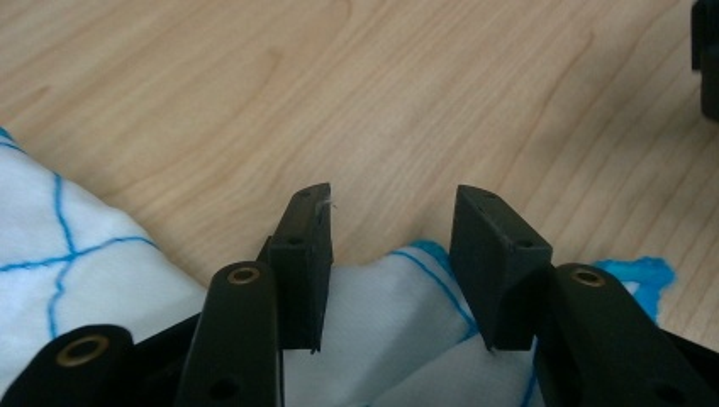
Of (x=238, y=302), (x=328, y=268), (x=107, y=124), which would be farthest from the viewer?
(x=107, y=124)

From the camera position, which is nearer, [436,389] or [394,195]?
[436,389]

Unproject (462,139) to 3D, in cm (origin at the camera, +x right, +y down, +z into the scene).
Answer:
(3.7, -2.3, 13.2)

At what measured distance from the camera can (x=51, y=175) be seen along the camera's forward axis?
0.380 ft

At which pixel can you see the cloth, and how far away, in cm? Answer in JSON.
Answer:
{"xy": [102, 280], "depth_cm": 10.2}

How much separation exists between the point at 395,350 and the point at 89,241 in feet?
0.309

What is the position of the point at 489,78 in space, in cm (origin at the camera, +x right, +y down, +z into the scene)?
(5.0, -4.9, 14.3)

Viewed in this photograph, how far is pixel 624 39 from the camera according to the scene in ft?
0.489

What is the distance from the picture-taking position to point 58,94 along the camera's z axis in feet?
0.485

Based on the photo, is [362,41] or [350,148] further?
[362,41]

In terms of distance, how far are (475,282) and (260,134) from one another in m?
0.093

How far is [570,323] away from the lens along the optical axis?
59mm

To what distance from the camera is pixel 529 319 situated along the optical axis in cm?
7.4

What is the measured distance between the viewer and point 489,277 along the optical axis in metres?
0.078

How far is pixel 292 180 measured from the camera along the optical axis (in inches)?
5.02

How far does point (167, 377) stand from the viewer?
6.3 cm

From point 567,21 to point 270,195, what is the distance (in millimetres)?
142

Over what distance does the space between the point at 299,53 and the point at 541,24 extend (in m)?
0.103
